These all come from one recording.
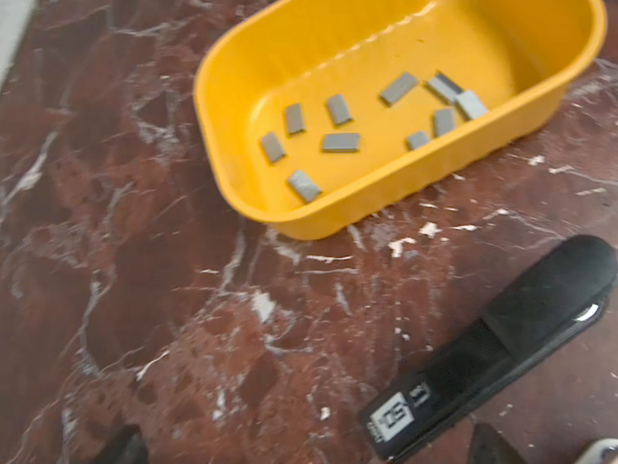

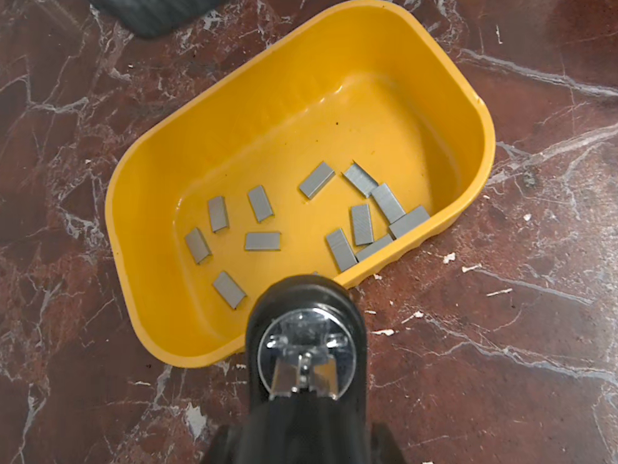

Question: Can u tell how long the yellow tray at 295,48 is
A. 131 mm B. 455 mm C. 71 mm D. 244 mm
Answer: D

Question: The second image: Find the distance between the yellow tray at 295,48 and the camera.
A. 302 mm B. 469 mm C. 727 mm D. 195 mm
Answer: A

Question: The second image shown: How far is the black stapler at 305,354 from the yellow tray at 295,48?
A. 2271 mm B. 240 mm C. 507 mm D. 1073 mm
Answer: B

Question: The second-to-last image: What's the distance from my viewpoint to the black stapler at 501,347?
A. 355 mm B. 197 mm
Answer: B

